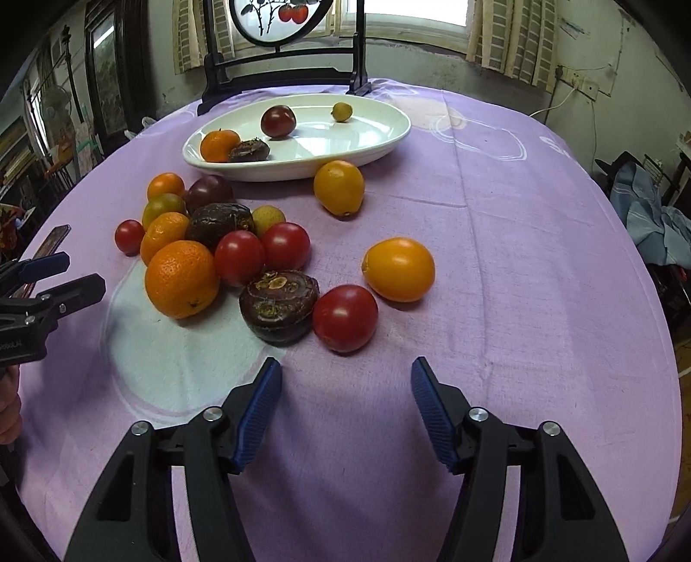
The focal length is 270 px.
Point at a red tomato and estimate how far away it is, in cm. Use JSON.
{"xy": [344, 317], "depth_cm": 11.4}
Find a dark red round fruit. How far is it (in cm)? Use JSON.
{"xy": [278, 121], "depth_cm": 25.0}
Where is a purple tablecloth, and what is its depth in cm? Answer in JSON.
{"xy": [496, 259], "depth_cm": 16.8}
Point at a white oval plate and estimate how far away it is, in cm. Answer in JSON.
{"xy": [302, 166], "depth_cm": 17.9}
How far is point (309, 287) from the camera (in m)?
0.131
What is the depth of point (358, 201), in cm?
18.2
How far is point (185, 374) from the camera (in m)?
0.120
